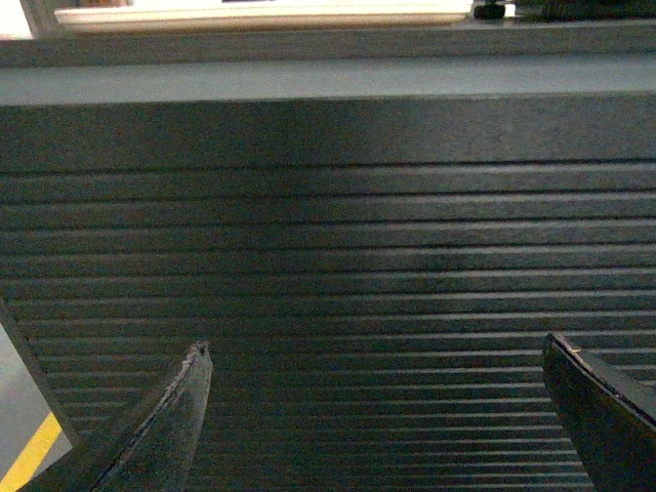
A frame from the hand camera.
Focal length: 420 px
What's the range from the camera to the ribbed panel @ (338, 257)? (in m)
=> ~0.323m.
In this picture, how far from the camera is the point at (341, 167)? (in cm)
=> ~28.8cm.
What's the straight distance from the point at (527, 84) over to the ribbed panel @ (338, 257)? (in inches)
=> ~6.9in.
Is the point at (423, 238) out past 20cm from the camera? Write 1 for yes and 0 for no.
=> 1
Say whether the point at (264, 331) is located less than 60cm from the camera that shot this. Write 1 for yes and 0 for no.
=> 1
